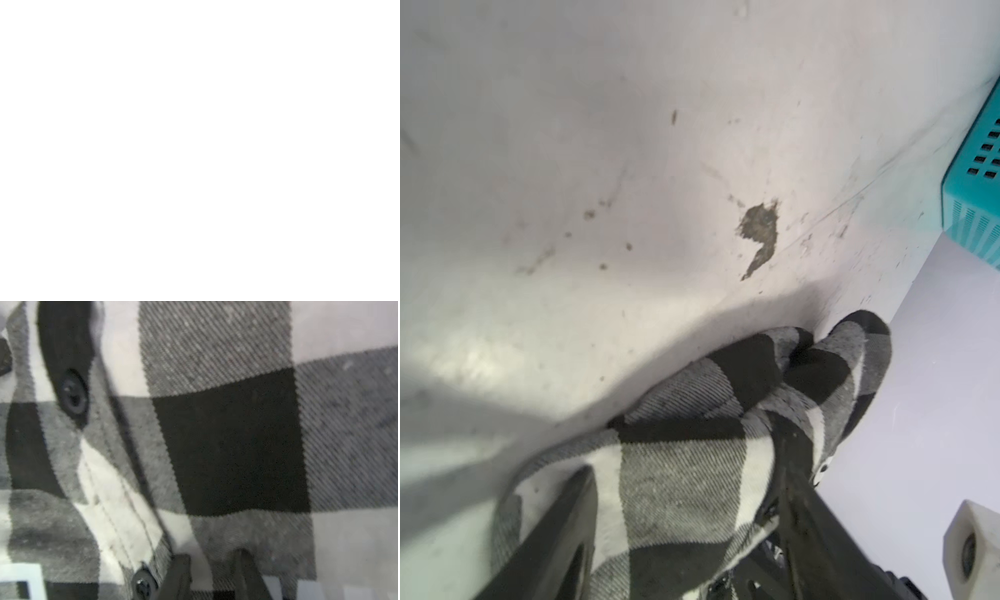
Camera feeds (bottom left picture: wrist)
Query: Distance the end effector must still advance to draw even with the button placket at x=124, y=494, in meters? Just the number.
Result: 0.018
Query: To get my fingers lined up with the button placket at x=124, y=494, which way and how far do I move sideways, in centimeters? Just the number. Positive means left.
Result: 3.3
